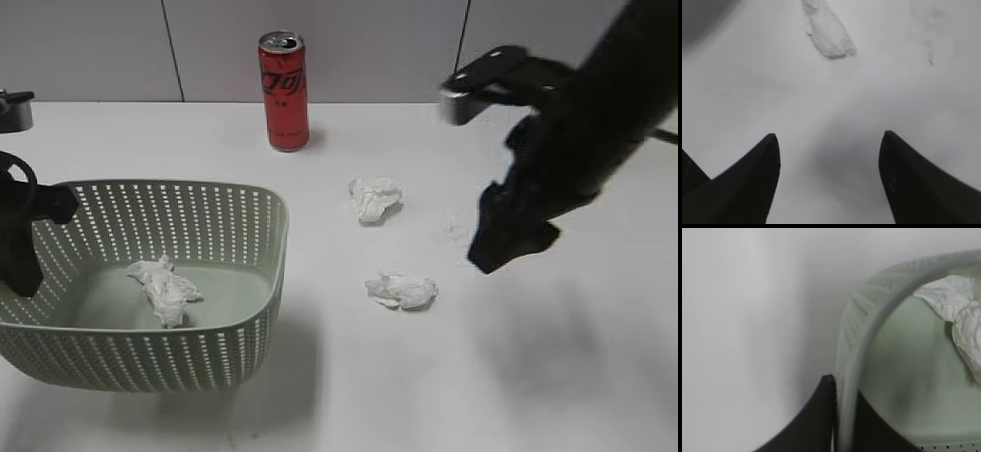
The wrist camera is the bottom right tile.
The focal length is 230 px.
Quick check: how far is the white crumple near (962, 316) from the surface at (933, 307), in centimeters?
2.2 centimeters.
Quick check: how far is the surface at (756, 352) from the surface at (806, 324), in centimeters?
5.4 centimeters.
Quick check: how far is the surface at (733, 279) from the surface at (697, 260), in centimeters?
3.0 centimeters.
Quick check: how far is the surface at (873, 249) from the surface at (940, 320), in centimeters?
7.8 centimeters.
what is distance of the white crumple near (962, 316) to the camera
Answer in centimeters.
17.4 centimeters.
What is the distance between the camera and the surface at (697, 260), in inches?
7.3 inches.
